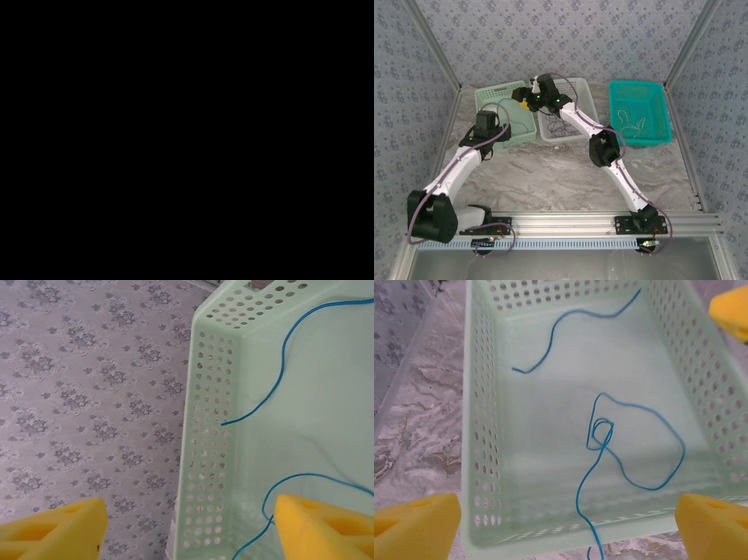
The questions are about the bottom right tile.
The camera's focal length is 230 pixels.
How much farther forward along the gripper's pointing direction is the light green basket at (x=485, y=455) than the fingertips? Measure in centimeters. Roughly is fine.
Roughly 12 cm.
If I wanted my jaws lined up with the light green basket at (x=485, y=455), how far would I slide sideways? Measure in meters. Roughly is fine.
0.08 m to the left, roughly.
